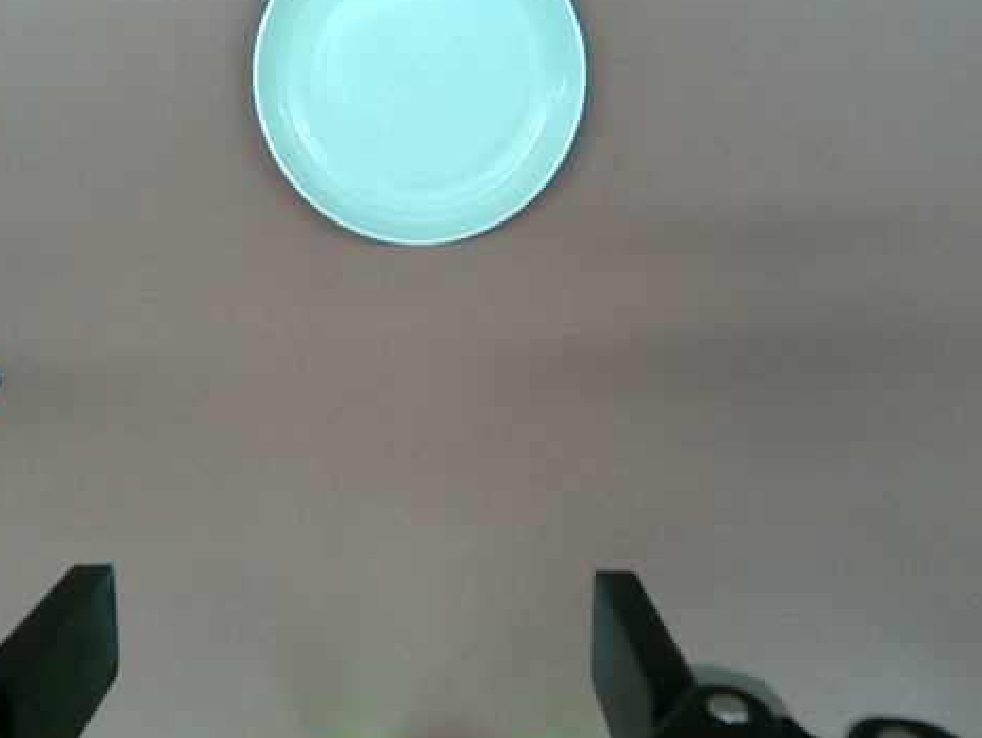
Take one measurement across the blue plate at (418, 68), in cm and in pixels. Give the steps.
Physical size ≈ 19.5 cm
Edges: (273, 0), (567, 147)
Apparent size = √((567 − 273)² + (147 − 0)²) = 329 px
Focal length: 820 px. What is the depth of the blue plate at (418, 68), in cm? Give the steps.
Distance = focal length × physical size ÷ apparent size = 820 × 19.5 ÷ 329 = 48.6 cm
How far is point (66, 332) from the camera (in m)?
0.56
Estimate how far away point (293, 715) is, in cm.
65.2
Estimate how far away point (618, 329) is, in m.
0.55
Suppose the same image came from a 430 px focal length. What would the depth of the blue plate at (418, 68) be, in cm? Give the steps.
Distance = focal length × physical size ÷ apparent size = 430 × 19.5 ÷ 329 = 25.5 cm
